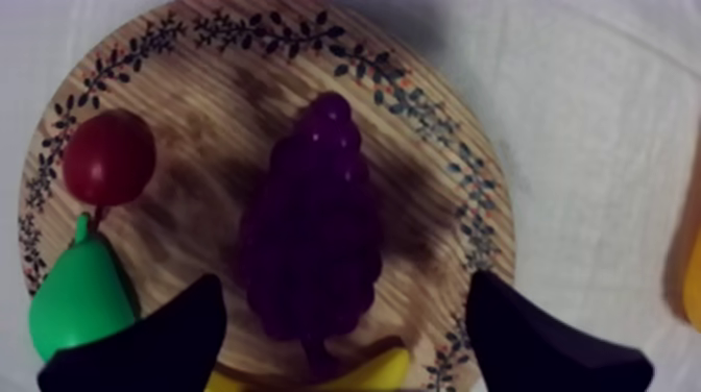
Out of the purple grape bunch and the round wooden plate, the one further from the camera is the round wooden plate.
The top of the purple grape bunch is 2 inches above the tabletop.
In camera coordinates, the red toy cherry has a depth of 6 inches.
